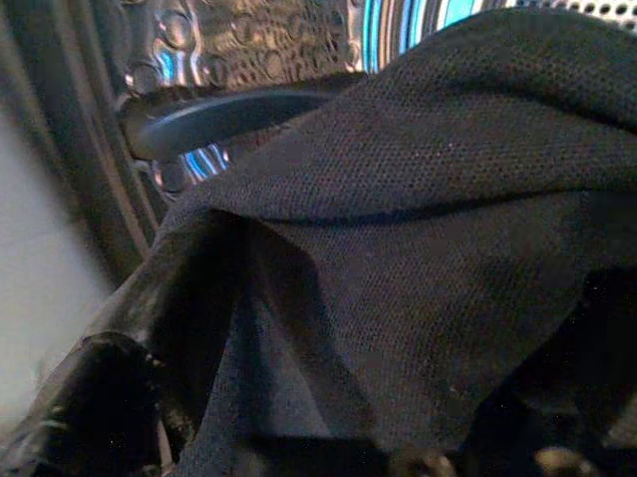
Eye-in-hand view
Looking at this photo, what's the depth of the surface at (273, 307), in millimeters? Around 95 millimeters.
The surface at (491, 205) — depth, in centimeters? The depth is 6.5 centimeters.
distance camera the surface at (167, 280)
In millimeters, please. About 63 millimeters.
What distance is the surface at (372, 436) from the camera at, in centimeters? Close to 9.2 centimeters.
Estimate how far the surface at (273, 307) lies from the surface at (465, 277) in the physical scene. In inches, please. About 1.8 inches.
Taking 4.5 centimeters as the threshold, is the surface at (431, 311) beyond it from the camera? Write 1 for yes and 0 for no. 1
